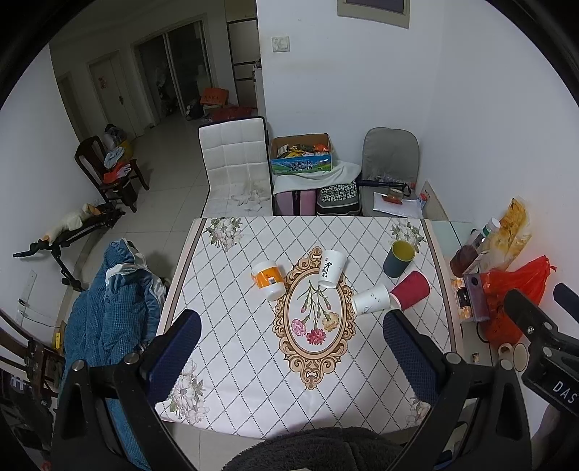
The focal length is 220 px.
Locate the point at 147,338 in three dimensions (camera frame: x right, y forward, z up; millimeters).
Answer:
(-693, 840, -443)

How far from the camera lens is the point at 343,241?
69.9 centimetres

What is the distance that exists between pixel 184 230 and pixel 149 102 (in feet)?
11.622

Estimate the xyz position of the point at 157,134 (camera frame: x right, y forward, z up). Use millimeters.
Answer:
(-2450, 3146, 2034)

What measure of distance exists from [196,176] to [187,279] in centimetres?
191.5

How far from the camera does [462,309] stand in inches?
19.33

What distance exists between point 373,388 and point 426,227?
1.948 ft

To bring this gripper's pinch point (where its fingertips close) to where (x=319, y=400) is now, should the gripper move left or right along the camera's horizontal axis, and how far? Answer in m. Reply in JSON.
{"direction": "right", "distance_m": 0.066}

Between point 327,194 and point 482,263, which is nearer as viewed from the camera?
point 482,263

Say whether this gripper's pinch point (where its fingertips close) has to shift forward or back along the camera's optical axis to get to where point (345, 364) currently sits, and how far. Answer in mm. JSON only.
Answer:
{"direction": "forward", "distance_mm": 349}

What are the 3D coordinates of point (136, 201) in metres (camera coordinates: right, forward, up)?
(-1.756, 2.038, 0.496)

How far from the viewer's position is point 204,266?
0.666m

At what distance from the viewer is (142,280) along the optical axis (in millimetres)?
954

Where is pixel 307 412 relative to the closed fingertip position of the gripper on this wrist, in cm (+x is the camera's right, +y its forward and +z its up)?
(3.6, 28.2, -35.4)

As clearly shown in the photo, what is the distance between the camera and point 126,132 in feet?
9.909

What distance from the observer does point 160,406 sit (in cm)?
39.5

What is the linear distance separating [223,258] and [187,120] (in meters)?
3.973

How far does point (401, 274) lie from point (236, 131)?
1102mm

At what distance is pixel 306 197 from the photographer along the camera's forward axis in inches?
50.32

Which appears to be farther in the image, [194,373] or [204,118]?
[204,118]

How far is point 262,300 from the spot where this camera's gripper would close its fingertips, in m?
0.483

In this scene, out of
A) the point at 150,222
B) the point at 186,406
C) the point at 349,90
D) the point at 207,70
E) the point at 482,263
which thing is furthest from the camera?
the point at 207,70

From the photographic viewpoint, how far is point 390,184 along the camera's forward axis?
4.169ft

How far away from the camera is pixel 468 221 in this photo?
0.774 m

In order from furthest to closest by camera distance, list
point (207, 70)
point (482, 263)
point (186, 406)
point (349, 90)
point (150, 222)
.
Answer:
point (207, 70) > point (150, 222) > point (349, 90) > point (482, 263) > point (186, 406)

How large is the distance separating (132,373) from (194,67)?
4654 mm

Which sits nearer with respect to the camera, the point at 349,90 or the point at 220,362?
the point at 220,362
